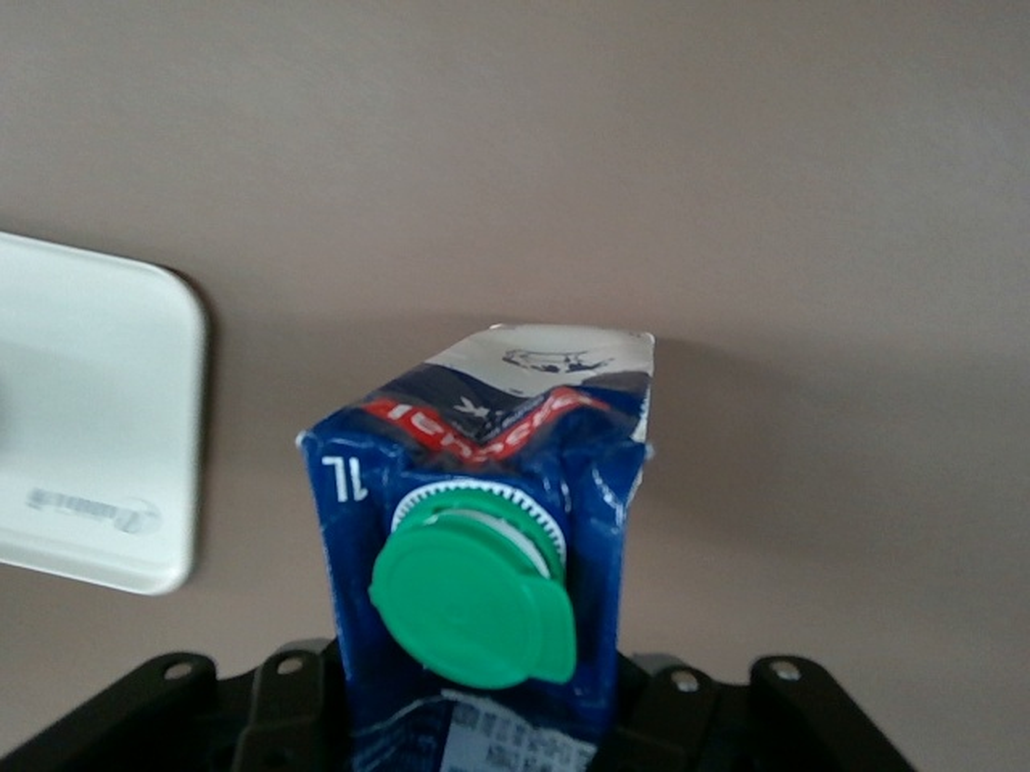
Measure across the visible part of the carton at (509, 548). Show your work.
Physical span ≈ 4.6 cm
Edges: (325, 548), (623, 548)
Apparent span = 623 − 325 = 298 px
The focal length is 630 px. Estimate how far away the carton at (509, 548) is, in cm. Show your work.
Depth = focal length × physical span / apparent span = 630 × 4.6 / 298 = 9.7 cm
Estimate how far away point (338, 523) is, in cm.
9.6
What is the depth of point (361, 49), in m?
0.320
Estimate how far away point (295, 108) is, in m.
0.331
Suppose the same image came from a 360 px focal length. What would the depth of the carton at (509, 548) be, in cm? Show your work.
Depth = focal length × physical span / apparent span = 360 × 4.6 / 298 = 5.6 cm
